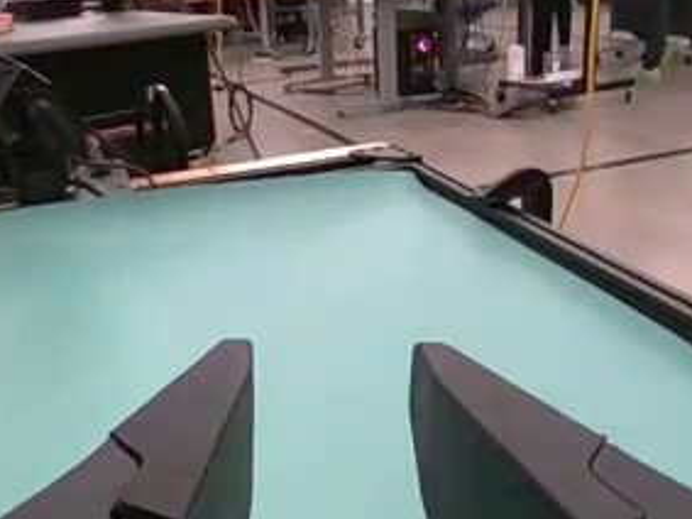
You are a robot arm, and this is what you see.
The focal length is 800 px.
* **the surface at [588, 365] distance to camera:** 476 millimetres
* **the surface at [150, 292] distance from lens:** 593 millimetres
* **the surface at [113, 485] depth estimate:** 64 millimetres
